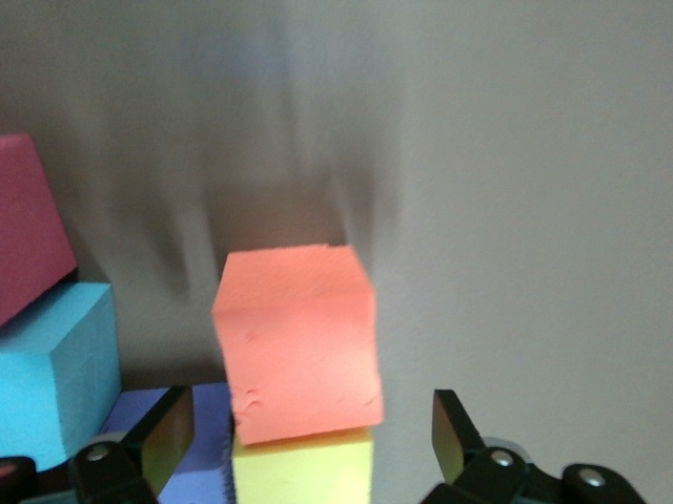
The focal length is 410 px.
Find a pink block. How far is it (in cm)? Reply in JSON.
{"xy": [296, 310], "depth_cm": 14.4}
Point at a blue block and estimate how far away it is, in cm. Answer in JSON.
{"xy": [59, 356], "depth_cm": 14.8}
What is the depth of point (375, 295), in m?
0.217
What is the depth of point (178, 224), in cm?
18.9
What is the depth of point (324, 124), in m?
0.183
